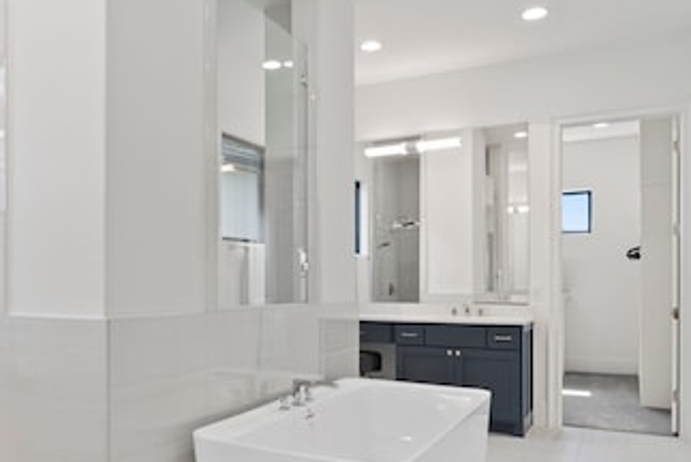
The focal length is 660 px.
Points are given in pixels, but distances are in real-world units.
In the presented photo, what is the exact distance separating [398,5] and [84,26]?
251 centimetres

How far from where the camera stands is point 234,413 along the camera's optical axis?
2.62 meters

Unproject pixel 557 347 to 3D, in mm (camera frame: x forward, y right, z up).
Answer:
(5133, 1530, -885)

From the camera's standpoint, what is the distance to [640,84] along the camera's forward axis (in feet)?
16.5

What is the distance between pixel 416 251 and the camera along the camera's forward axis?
5.59 m

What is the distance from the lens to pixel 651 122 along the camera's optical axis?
609 cm

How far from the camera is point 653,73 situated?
16.5 feet

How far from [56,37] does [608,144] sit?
7.06 m

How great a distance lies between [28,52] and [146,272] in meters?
0.88

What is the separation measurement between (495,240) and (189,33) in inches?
142

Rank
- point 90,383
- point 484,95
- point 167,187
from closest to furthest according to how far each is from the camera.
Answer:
point 90,383, point 167,187, point 484,95

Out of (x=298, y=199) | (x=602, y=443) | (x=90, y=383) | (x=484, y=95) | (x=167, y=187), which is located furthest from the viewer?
(x=484, y=95)

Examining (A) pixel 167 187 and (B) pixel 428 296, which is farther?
(B) pixel 428 296

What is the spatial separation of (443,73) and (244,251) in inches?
126

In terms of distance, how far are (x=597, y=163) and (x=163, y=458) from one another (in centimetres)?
702

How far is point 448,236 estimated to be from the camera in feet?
18.1

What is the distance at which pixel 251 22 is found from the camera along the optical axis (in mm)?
3537

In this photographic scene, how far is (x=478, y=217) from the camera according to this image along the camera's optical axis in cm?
548

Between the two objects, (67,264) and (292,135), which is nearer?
(67,264)

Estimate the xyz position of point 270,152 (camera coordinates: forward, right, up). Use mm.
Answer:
(3374, -397, 391)

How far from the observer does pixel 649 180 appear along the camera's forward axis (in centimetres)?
604

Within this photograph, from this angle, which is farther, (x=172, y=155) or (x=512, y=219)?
(x=512, y=219)

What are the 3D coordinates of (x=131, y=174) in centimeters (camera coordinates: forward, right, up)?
(217, -73, 19)
